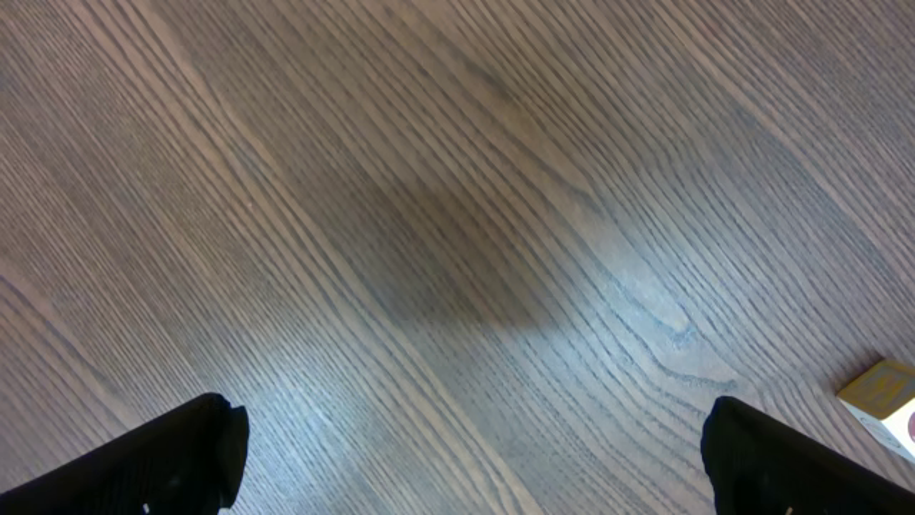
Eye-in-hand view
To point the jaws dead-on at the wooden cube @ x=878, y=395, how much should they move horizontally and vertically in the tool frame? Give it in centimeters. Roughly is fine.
19 centimeters right, 8 centimeters down.

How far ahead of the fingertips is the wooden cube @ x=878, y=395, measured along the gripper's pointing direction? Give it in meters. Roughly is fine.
0.09 meters.

